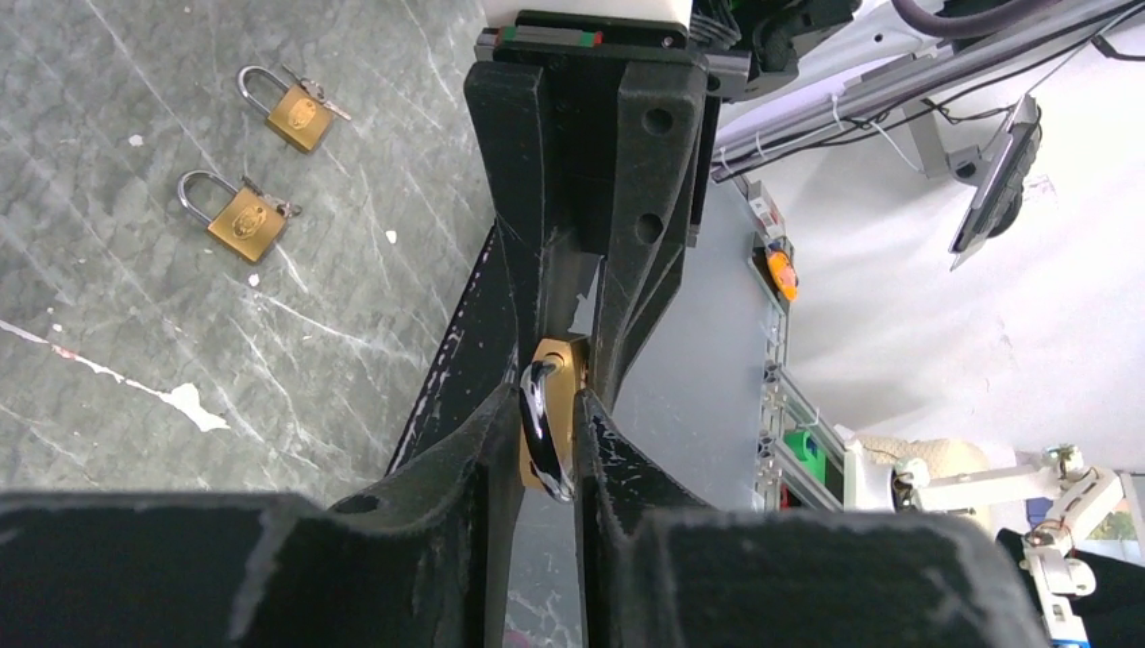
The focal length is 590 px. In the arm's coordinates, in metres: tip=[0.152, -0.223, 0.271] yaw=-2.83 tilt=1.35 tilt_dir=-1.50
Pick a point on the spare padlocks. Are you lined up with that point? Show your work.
Spare padlocks: pixel (249, 223)
Where the gripper would land, going straight down: (217, 472)
Error right in the picture: about -0.017 m (as if seen from straight overhead; perspective puts the point's pixel right of the landing spot)
Error up in the picture: about 0.142 m
Picture right, in the arm's axes = (cos(yaw), sin(yaw)) = (cos(-2.83), sin(-2.83)) = (-0.952, -0.307)
Picture up, in the arm's axes = (-sin(yaw), cos(yaw)) = (0.307, -0.952)
Move = error right * picture right + error up * picture up = -0.017 * (-0.952, -0.307) + 0.142 * (0.307, -0.952) = (0.060, -0.130) m
Goal = tip + move = (0.152, -0.223) + (0.060, -0.130) = (0.212, -0.353) m
Length of the move = sqrt(0.060^2 + (-0.130)^2) = 0.143 m
Lined up (within 0.02 m)? 0.143 >= 0.02, so no
